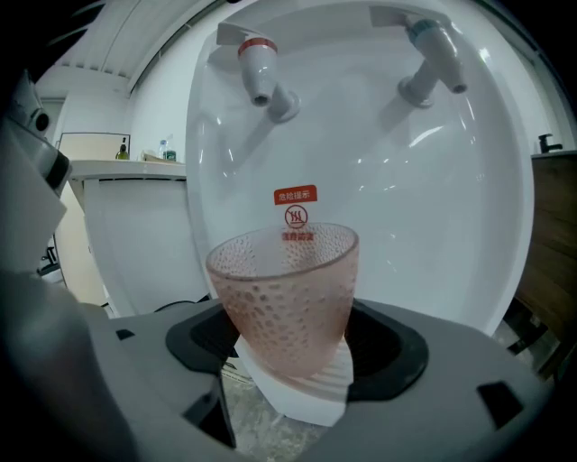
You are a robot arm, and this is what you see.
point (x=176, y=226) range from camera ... 499 mm
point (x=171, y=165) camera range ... 403 mm
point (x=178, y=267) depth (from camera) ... 501 mm
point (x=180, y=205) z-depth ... 508 mm
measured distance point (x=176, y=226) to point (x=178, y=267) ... 185 mm
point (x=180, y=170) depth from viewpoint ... 444 mm
